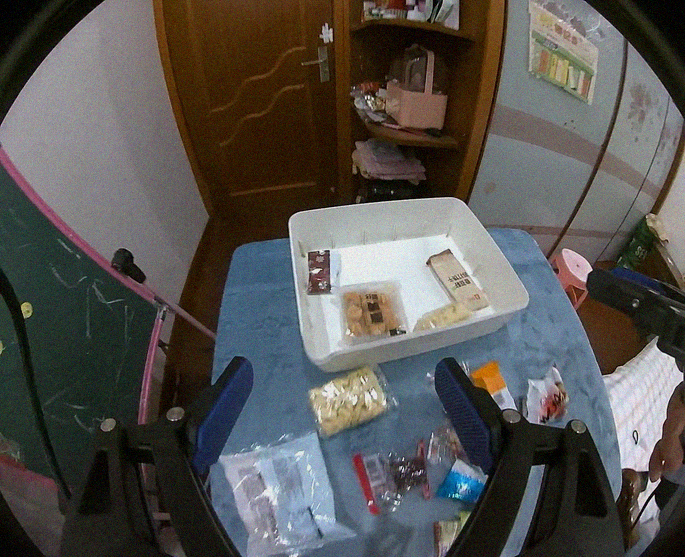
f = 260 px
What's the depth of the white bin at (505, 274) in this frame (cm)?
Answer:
34.7 cm
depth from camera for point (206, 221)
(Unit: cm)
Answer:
147.9 cm
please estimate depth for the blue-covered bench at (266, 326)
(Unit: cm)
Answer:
38.6 cm
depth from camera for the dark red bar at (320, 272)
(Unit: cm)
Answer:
42.3 cm
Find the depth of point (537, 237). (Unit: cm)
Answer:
106.9 cm
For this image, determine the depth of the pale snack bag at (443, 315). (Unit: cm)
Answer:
32.3 cm
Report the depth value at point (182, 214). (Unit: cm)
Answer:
117.9 cm
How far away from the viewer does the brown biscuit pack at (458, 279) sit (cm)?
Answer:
41.3 cm
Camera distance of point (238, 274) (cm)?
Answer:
44.8 cm
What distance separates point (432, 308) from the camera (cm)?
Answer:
39.7 cm
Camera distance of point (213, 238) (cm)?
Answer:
148.9 cm
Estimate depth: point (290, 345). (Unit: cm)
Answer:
36.7 cm
